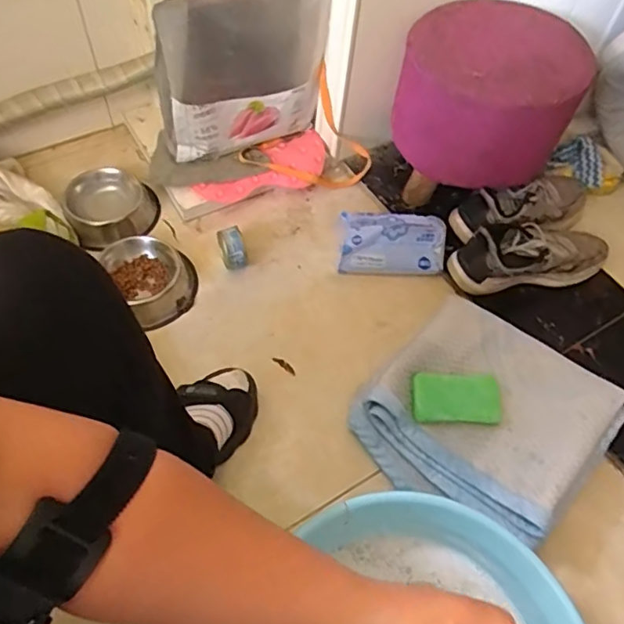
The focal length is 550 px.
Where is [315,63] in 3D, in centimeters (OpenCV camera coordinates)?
(0.5, -42.4, 93.6)

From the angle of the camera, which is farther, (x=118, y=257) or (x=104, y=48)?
(x=104, y=48)

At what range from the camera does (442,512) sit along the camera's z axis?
604mm

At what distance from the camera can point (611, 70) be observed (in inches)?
38.67

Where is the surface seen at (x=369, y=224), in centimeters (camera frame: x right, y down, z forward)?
(9.5, -14.5, 91.3)

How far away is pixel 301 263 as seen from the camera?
0.946m

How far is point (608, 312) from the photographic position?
0.933m

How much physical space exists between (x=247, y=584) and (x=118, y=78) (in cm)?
90.9

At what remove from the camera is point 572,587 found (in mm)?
712

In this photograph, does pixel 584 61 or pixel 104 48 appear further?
pixel 104 48

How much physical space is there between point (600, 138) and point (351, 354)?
2.302 feet

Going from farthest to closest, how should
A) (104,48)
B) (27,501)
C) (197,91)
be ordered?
(104,48)
(197,91)
(27,501)

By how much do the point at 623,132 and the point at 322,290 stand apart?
2.149 ft

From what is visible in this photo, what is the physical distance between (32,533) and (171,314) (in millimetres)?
658

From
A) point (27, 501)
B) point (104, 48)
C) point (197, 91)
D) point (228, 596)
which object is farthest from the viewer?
point (104, 48)

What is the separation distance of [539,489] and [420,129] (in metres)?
0.555

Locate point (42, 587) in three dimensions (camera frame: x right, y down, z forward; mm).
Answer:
(-116, 118, 239)

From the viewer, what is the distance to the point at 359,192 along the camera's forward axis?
1054 millimetres

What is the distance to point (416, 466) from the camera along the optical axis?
2.454 ft

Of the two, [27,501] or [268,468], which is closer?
[27,501]

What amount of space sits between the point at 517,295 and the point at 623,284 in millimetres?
206

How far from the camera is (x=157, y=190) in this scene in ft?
3.327

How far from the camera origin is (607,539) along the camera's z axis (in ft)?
2.433
